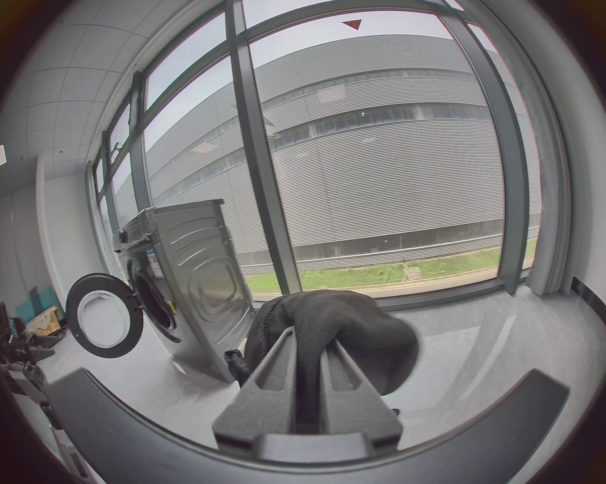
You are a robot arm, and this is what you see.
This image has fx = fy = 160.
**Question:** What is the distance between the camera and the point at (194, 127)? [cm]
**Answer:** 95.4

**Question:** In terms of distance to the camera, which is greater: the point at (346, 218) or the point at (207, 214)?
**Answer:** point at (346, 218)

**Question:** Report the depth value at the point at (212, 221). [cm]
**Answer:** 68.7

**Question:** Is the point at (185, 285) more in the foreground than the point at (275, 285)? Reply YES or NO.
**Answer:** YES

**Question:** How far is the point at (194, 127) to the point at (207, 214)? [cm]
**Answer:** 90.8

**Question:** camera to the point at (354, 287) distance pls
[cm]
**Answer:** 98.6

